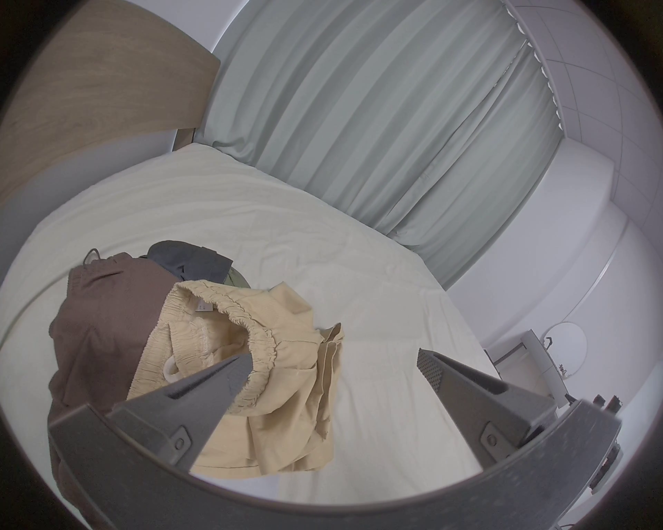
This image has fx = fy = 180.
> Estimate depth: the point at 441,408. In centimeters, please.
It's 35.3 cm away.
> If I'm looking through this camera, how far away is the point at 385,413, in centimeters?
It's 28.3 cm away.
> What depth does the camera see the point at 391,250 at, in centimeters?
It's roughly 116.7 cm from the lens.
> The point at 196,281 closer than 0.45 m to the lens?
Yes.
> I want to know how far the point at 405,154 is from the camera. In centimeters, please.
Roughly 103.6 cm from the viewpoint.
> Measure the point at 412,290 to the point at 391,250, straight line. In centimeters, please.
About 39.5 cm, straight-line.
